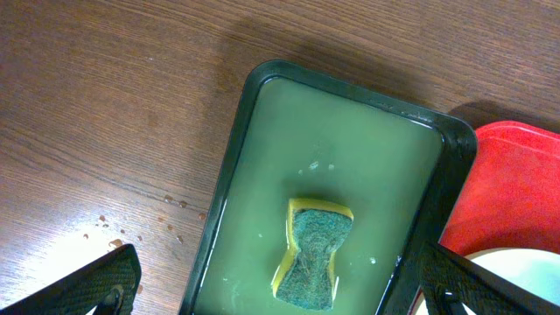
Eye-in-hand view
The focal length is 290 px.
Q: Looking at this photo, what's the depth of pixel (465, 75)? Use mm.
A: 249 mm
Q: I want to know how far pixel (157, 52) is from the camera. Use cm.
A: 25.5 cm
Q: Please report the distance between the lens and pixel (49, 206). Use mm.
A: 277 mm
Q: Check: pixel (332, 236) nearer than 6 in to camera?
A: Nope
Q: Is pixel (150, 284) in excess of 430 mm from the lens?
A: Nope
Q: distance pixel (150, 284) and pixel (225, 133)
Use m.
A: 0.172 m
